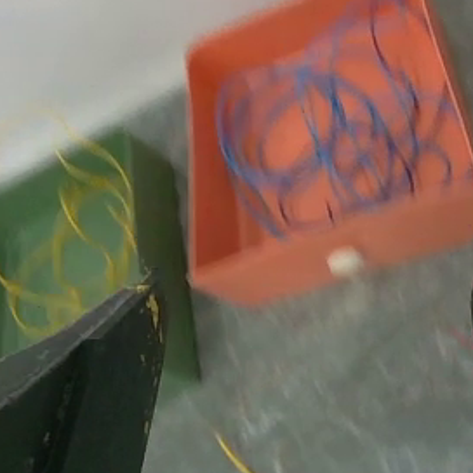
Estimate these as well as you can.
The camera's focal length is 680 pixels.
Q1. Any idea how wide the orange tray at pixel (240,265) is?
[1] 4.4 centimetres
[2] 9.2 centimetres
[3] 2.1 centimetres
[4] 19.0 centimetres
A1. 4

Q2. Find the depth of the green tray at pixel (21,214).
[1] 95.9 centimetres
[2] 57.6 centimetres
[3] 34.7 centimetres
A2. 2

